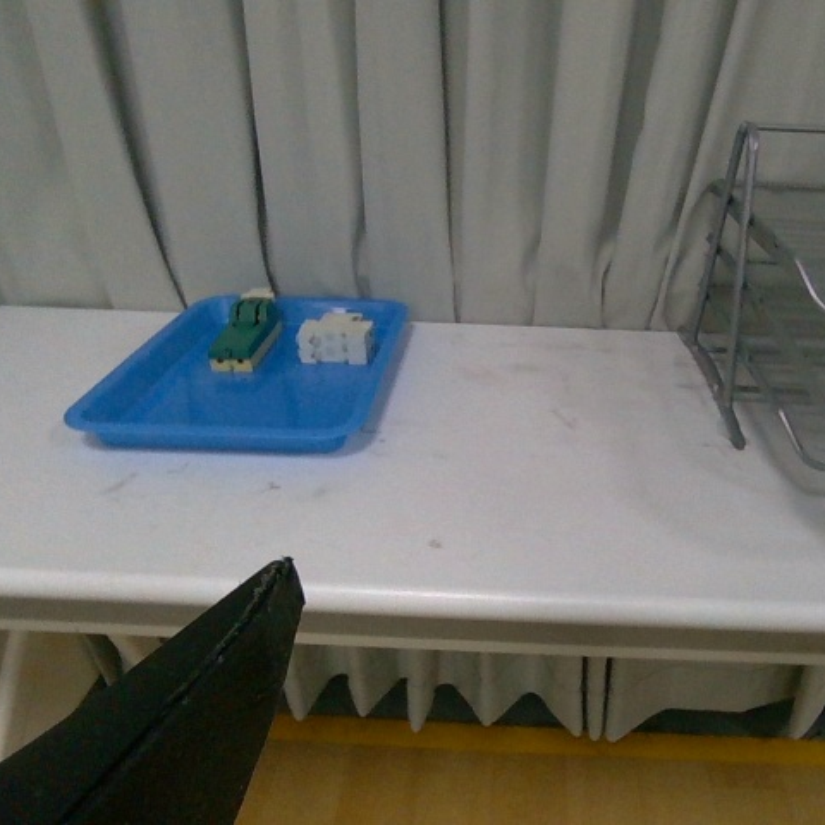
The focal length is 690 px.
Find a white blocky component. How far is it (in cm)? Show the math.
Location: (337, 336)
Endpoints: (298, 335), (373, 338)
Span in the image = √((373 - 298)² + (338 - 335)²) = 75 px
Physical span ≈ 8.1 cm
Distance = focal length × physical span / span in the image = 690 × 8.1 / 75 = 74.5 cm
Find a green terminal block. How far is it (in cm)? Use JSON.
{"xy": [253, 330], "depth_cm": 74.6}
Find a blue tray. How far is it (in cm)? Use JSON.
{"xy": [160, 399], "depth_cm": 67.0}
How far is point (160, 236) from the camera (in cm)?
80.0
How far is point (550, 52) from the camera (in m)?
0.68
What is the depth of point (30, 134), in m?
0.74
